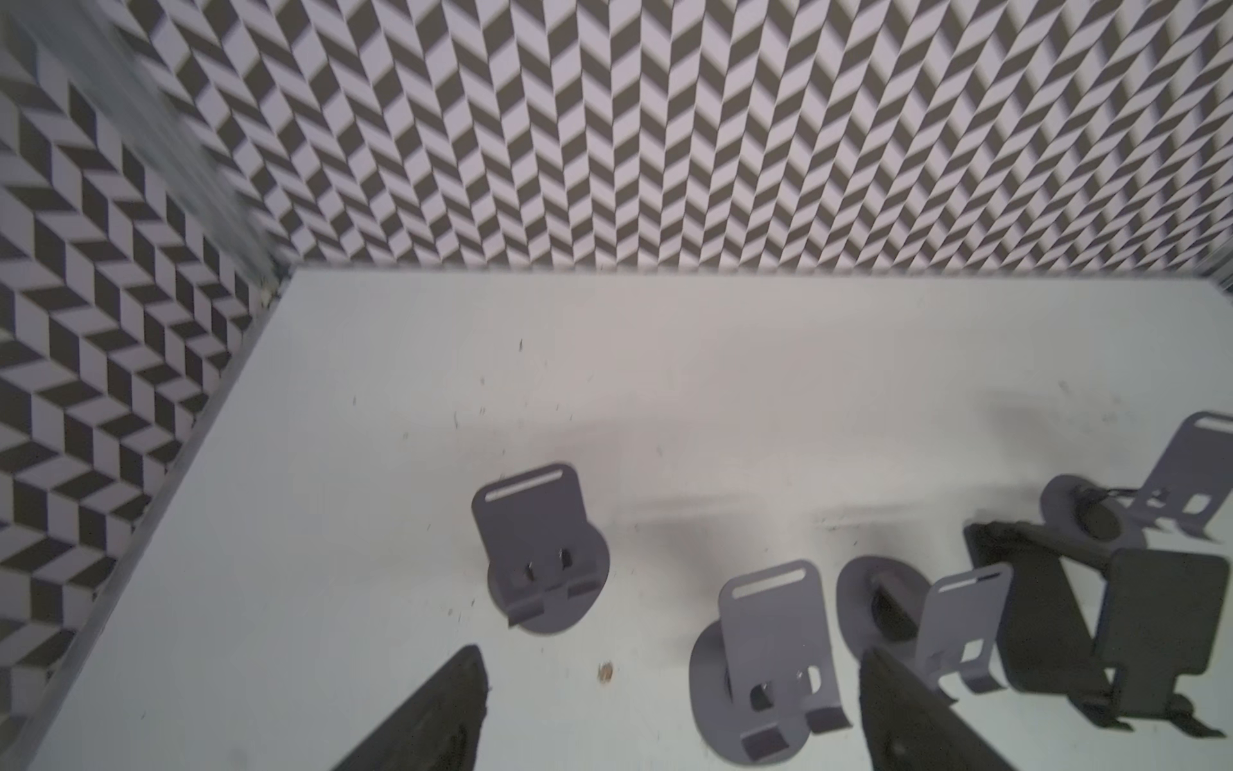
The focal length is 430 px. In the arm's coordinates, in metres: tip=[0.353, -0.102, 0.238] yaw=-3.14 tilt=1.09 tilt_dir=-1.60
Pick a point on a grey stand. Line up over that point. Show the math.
Grey stand: pixel (734, 673)
Going straight down, the gripper lands at: (634, 721)
Gap right in the picture: about 0.050 m
Gap up in the picture: about 0.017 m
Picture right, in the arm's axes = (cos(yaw), sin(yaw)) = (cos(-3.14), sin(-3.14)) = (-1.000, -0.002)
Picture up, in the arm's axes = (-sin(yaw), cos(yaw)) = (0.002, -1.000)
Move = gap right * picture right + gap up * picture up = 0.050 * (-1.000, -0.002) + 0.017 * (0.002, -1.000) = (-0.050, -0.017) m
Goal = tip + move = (0.353, -0.102) + (-0.050, -0.017) = (0.303, -0.119) m
Length of the move = sqrt((-0.050)^2 + (-0.017)^2) = 0.053 m
Lined up before the move (within 0.02 m)? 0.053 >= 0.02, so no
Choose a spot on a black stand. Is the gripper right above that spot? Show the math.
Black stand: pixel (1162, 603)
Going straight down, the gripper lands at: (634, 721)
Gap right in the picture: about 0.302 m
Gap up in the picture: about 0.048 m
Picture right, in the arm's axes = (cos(yaw), sin(yaw)) = (cos(-3.14), sin(-3.14)) = (-1.000, -0.002)
Picture up, in the arm's axes = (-sin(yaw), cos(yaw)) = (0.002, -1.000)
Move = gap right * picture right + gap up * picture up = 0.302 * (-1.000, -0.002) + 0.048 * (0.002, -1.000) = (-0.302, -0.049) m
Goal = tip + move = (0.353, -0.102) + (-0.302, -0.049) = (0.051, -0.151) m
Length of the move = sqrt((-0.302)^2 + (-0.049)^2) = 0.306 m
Lined up (within 0.02 m)? 0.306 >= 0.02, so no
